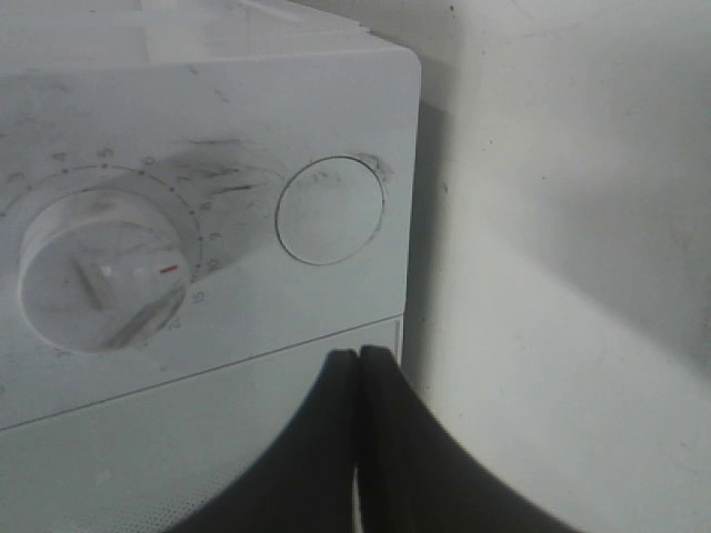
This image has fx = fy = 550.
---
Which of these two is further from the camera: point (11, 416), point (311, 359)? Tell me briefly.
It's point (311, 359).
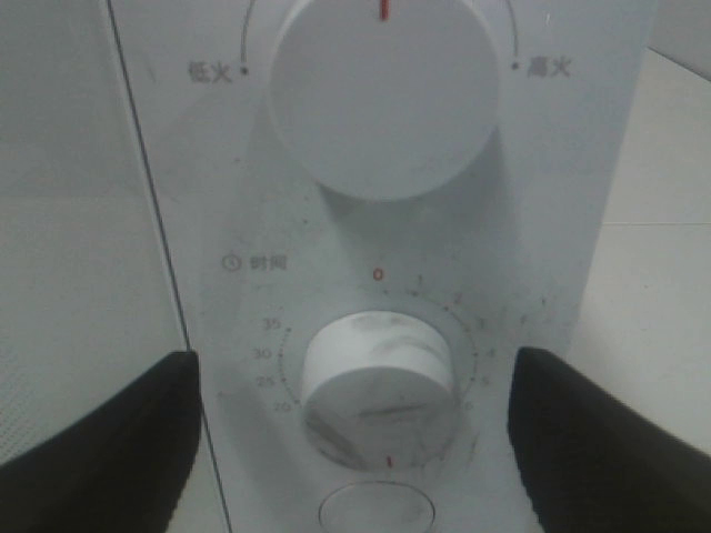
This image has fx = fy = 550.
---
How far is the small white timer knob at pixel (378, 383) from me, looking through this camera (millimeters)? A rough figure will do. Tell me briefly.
119 mm.
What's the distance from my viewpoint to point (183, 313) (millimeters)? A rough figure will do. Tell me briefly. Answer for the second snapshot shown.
Its depth is about 131 mm.
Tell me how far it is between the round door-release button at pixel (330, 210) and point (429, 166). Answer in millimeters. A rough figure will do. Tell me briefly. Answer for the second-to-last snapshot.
I'd say 51 mm.
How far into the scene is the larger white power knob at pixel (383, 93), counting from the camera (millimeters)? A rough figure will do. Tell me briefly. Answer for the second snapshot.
Looks like 86 mm.
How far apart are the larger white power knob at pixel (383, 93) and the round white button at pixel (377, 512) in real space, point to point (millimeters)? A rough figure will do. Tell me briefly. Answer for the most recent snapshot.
Estimated: 135 mm.
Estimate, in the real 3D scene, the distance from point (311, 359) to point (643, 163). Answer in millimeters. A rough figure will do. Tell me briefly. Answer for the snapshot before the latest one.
About 117 mm.
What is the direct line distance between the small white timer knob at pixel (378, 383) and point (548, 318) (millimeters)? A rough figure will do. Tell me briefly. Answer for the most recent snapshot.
Looks like 44 mm.
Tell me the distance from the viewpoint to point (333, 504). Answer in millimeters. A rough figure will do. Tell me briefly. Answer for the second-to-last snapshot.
64 mm, roughly.
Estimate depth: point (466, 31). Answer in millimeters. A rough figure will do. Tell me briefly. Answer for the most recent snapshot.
Roughly 81 mm.
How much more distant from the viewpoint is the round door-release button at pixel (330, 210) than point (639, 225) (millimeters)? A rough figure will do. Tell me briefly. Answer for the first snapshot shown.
The gap is 41 mm.
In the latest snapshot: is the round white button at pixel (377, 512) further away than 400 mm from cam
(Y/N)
N.
